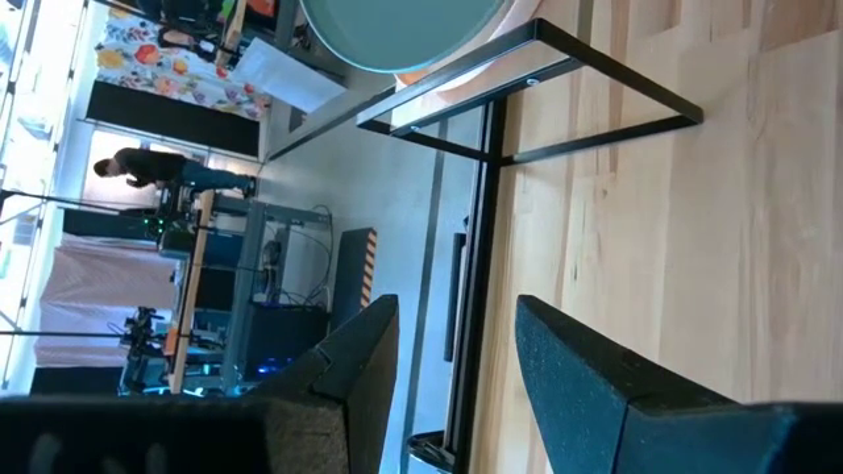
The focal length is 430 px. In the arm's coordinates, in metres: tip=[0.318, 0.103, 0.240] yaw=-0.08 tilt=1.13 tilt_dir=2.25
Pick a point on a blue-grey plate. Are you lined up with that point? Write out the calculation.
Blue-grey plate: pixel (390, 37)
Going straight down, the gripper lands at: (808, 361)
Gap right in the picture ≈ -0.117 m
Gap up in the picture ≈ 0.219 m
Picture right, in the arm's axes = (cos(yaw), sin(yaw)) = (cos(-0.08), sin(-0.08)) = (0.997, -0.080)
Picture up, in the arm's axes = (-sin(yaw), cos(yaw)) = (0.080, 0.997)
Move = gap right × picture right + gap up × picture up = -0.117 × (0.997, -0.080) + 0.219 × (0.080, 0.997) = (-0.099, 0.228) m
Goal = tip + move = (0.318, 0.103) + (-0.099, 0.228) = (0.219, 0.331) m
Length of the move = √((-0.099)² + 0.228²) = 0.249 m
Lined up (within 0.02 m)? 0.249 ≥ 0.02, so no
